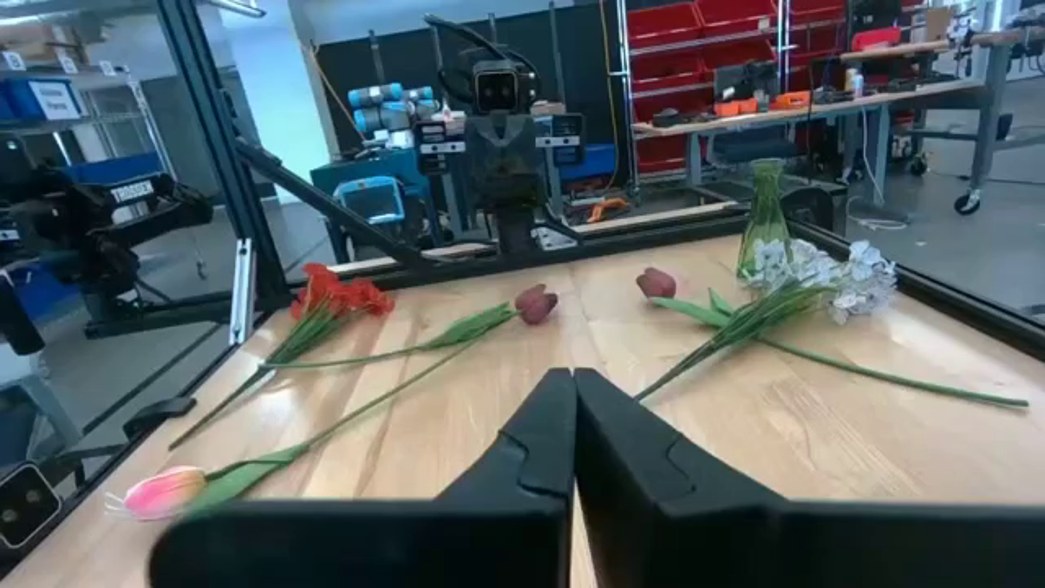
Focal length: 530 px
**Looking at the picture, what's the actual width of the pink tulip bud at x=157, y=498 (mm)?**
29 mm

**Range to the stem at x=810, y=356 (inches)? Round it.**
17 in

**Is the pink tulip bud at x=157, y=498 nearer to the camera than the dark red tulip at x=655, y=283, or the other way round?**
The pink tulip bud

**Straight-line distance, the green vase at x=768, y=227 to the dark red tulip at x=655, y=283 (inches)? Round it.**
6 in

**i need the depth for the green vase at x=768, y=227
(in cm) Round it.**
57 cm

